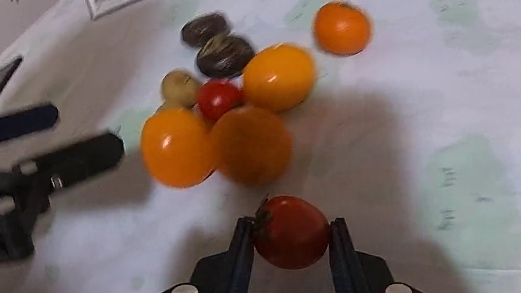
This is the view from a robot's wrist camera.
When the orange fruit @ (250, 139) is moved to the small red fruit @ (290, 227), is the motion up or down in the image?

down

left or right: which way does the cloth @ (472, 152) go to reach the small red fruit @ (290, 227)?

left

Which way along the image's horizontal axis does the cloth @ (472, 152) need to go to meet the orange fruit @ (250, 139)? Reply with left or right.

left

